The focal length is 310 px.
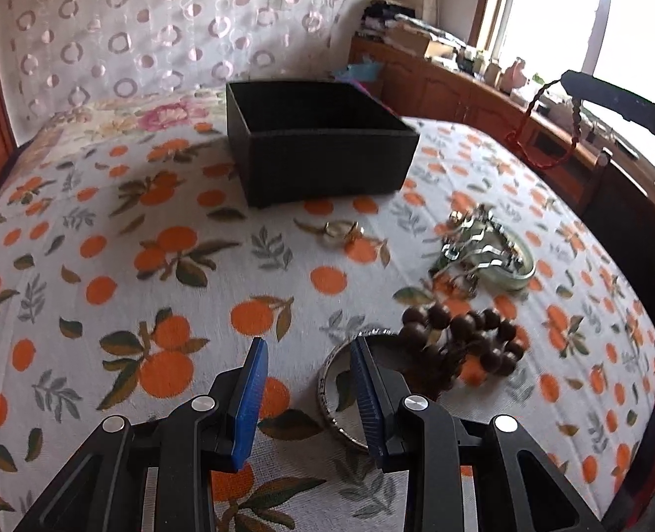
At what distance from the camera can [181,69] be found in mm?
1480

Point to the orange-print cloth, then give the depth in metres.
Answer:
[122,280], 0.148 metres

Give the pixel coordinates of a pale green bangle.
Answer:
[515,280]

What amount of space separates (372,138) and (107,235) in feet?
0.63

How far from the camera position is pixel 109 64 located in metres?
1.18

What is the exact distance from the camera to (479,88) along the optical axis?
1.16 m

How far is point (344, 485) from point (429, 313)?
0.09 metres

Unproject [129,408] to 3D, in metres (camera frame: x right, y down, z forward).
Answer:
(-0.089, 0.065, 0.106)

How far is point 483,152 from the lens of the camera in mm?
371

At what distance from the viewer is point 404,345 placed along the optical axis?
0.461 feet

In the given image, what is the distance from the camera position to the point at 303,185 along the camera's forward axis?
20.6cm

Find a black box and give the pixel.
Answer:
(315,146)

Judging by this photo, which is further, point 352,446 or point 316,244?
point 316,244

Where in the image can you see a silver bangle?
(328, 408)

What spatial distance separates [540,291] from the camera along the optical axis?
0.668 feet

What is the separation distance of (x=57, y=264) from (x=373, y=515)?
0.761 feet

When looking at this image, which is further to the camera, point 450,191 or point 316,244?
point 450,191

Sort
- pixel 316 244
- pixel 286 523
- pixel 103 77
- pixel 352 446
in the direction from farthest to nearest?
pixel 103 77
pixel 316 244
pixel 352 446
pixel 286 523

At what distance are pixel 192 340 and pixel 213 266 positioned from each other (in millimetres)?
48

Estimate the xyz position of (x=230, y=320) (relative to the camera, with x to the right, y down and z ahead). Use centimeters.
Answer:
(-4.9, 2.8, 14.7)

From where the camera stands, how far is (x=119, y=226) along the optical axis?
17.4 centimetres

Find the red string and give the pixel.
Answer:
(545,165)
